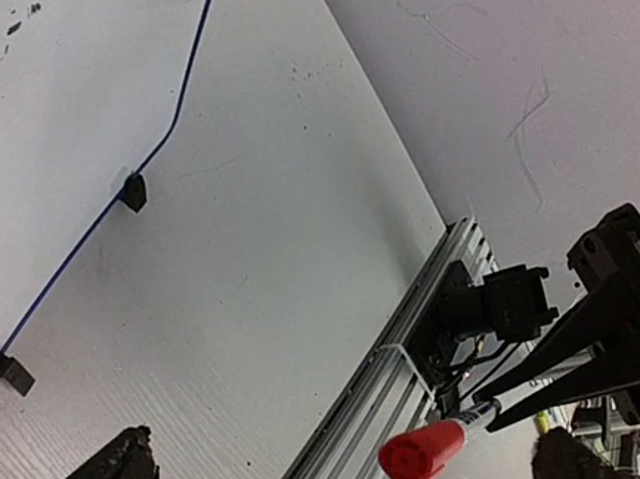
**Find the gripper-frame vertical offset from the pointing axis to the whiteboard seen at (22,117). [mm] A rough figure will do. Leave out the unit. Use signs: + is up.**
48

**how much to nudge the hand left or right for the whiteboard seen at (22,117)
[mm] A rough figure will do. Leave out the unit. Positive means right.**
-119

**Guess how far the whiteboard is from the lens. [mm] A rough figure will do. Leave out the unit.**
155

